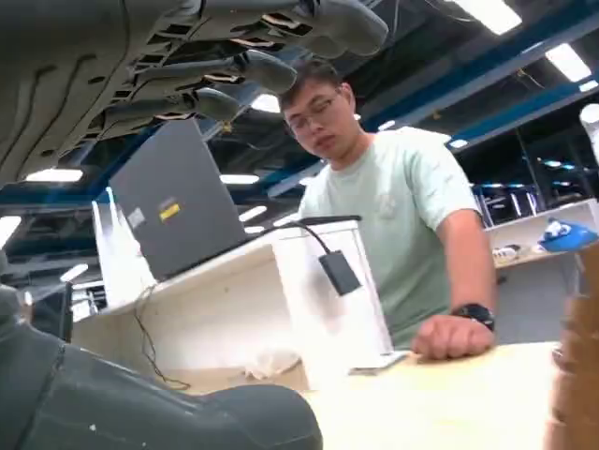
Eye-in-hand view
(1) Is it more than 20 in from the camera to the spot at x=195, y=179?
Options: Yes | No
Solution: Yes
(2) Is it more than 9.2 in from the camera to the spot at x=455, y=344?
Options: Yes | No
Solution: Yes
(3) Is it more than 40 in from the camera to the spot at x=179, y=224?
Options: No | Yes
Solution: No
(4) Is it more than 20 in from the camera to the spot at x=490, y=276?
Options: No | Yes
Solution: Yes
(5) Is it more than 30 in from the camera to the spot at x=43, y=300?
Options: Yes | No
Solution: Yes
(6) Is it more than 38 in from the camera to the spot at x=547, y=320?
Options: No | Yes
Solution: Yes
